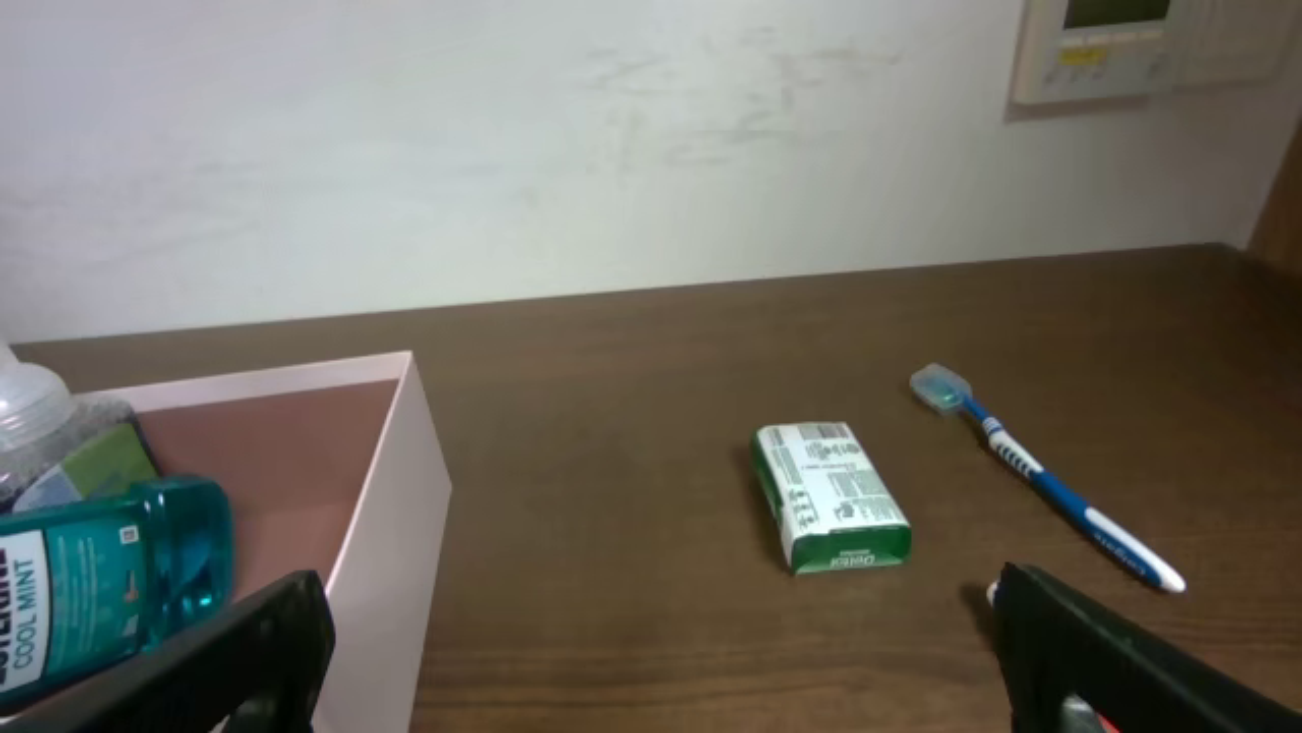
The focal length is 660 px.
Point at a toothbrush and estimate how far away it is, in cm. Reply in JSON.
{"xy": [942, 387], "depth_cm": 42.1}
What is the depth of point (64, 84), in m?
0.525
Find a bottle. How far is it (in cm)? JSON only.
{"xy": [114, 562], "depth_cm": 26.6}
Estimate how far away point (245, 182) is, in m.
0.568
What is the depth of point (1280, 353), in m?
0.452
